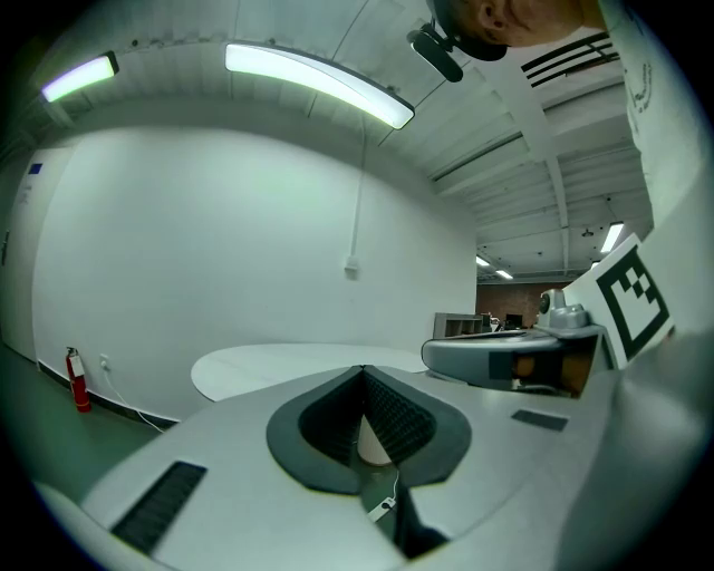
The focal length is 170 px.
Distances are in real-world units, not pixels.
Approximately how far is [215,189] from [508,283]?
23.859 ft

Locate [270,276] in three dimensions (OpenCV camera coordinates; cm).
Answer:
(-55.7, -4.9, 98.1)

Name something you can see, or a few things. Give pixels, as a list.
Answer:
- pale column [376,443]
- small white power strip [385,510]
- long ceiling light [318,81]
- red fire extinguisher [77,380]

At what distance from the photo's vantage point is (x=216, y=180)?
0.814m

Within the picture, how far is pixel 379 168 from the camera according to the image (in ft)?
4.646

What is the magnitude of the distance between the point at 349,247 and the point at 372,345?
0.786 metres

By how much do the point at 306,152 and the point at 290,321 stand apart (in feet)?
4.245

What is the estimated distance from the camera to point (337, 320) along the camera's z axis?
116.9cm

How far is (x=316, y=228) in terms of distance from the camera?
112.7 centimetres

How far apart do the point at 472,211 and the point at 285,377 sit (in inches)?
119.23

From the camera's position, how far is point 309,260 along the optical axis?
1100 millimetres

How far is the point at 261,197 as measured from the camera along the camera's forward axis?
96.0cm

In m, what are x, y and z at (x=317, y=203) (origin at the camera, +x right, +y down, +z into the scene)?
(-0.306, -0.586, 1.136)

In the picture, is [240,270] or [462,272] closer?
[240,270]

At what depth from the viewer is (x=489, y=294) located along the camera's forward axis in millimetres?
5234

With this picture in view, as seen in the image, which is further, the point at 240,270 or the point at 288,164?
the point at 288,164

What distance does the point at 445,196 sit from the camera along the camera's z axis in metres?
1.885

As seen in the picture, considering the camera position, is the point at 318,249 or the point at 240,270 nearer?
the point at 240,270
